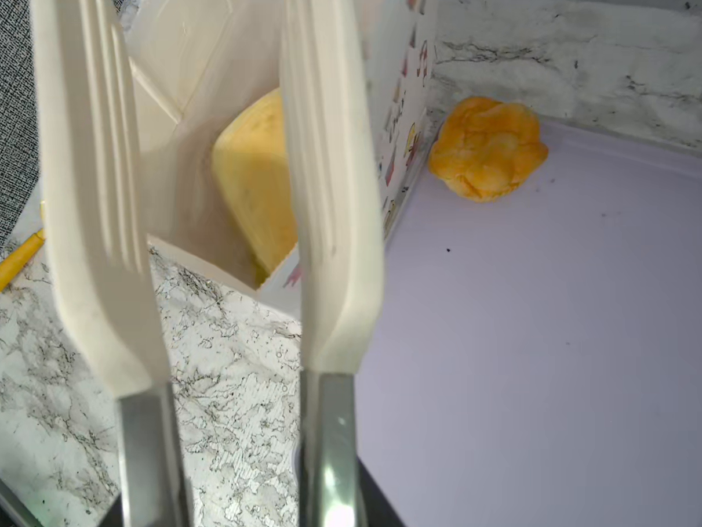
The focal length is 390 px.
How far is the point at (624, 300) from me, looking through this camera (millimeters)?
It's 371 mm away.

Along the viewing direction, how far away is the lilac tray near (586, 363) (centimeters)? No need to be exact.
About 36 cm.

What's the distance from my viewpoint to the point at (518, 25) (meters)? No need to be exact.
Around 0.44 m.

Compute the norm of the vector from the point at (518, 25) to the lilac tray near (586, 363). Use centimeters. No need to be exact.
It comes to 31 cm.

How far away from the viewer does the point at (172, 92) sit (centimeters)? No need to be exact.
Depth: 19 cm.

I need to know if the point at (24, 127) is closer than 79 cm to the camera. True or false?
true

